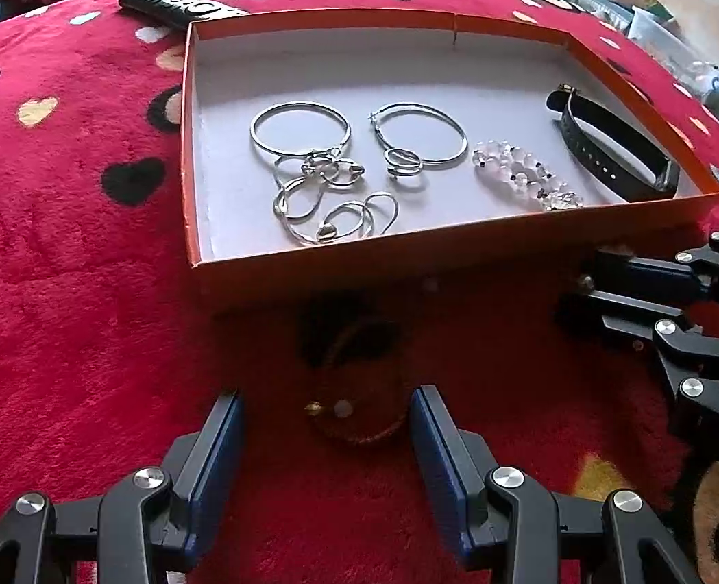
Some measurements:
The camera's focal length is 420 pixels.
how far away is point (439, 301) from the camera in this shot
Tell me briefly.
Looks like 15.1 cm.
State how much farther from the camera point (18, 138) is than point (89, 290). Tell me briefly.
3.8 cm, approximately.
Distance of point (414, 203) relative to point (439, 301)? Tell me briefly.
roughly 4.8 cm
Say the depth of point (342, 391). Tell me briefly.
That's 12.9 cm.
